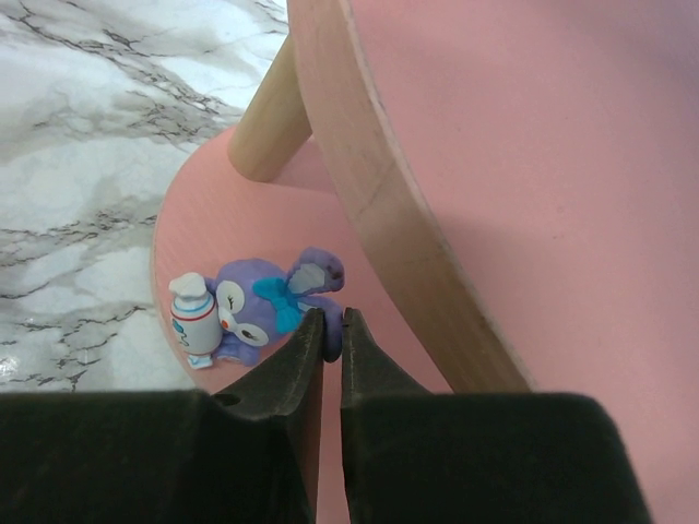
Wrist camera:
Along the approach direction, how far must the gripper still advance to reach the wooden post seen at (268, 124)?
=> 8.6 centimetres
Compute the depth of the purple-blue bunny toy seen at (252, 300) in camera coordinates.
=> 15.9 centimetres
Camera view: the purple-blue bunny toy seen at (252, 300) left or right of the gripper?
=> left
